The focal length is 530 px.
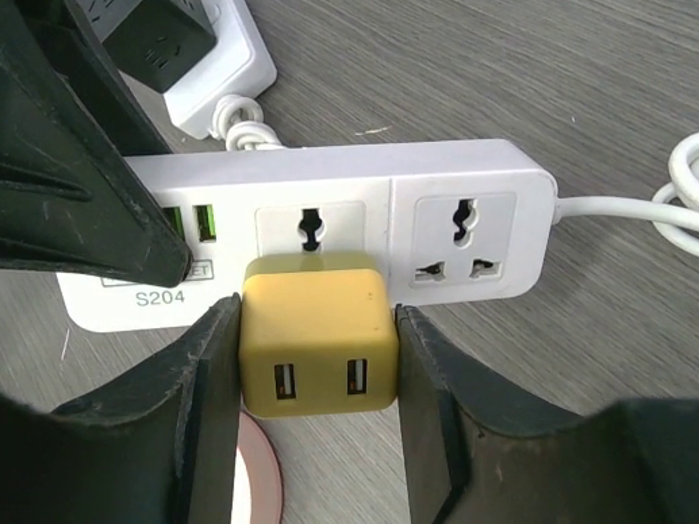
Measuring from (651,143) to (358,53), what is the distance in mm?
179

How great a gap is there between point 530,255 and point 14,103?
155mm

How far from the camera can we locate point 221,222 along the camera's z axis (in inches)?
6.10

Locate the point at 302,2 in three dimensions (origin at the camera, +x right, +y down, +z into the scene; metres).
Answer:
(-0.033, -0.183, 0.367)

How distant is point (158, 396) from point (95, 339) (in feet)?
1.178

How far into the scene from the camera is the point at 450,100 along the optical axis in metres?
0.297

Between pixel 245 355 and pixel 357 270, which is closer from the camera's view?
pixel 245 355

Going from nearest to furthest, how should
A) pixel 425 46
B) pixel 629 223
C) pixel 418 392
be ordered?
pixel 418 392
pixel 629 223
pixel 425 46

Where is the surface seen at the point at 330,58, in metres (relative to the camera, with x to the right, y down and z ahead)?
(-0.013, -0.134, 0.344)

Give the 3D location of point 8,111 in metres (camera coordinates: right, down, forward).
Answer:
(-0.081, -0.036, 0.122)

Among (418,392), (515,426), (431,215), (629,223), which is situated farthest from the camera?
(629,223)

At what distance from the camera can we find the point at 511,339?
25.6 centimetres

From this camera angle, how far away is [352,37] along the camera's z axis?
1.114 ft

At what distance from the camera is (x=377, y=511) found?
26.9cm

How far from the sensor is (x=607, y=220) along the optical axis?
24.7cm

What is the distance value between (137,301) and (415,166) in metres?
0.095

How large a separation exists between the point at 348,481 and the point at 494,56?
243 mm

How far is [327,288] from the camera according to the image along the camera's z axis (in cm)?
14.2

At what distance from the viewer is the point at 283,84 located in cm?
35.9

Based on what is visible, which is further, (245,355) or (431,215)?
(431,215)

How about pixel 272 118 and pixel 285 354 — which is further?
pixel 272 118

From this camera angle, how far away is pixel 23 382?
0.427m
